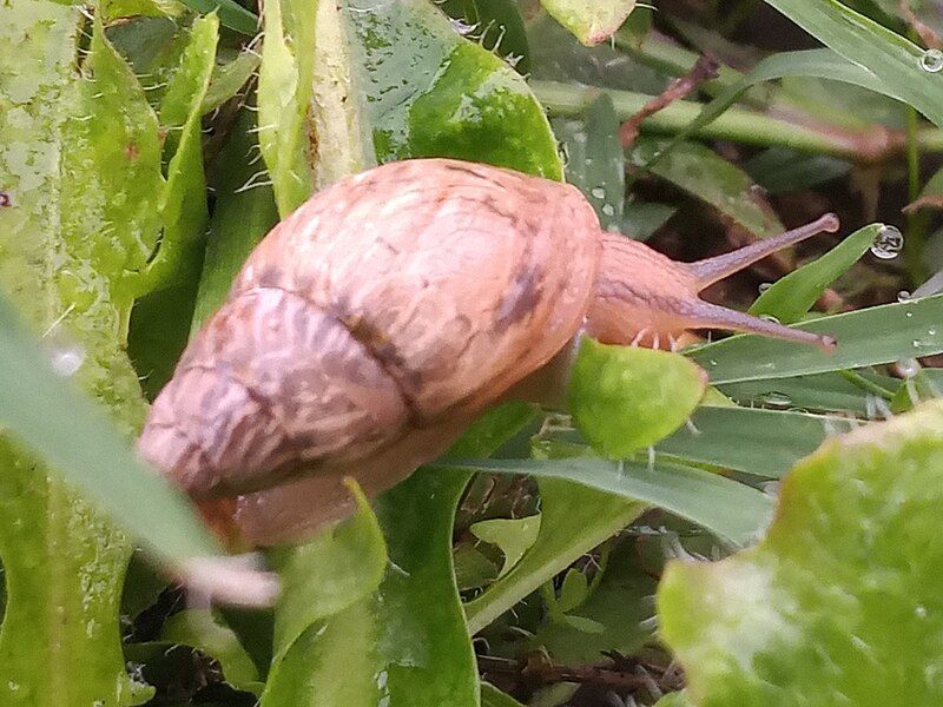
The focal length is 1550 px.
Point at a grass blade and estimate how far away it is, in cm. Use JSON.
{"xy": [654, 490], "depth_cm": 12.9}
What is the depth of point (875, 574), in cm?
11.1
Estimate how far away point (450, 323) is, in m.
0.135
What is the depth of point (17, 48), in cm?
14.1
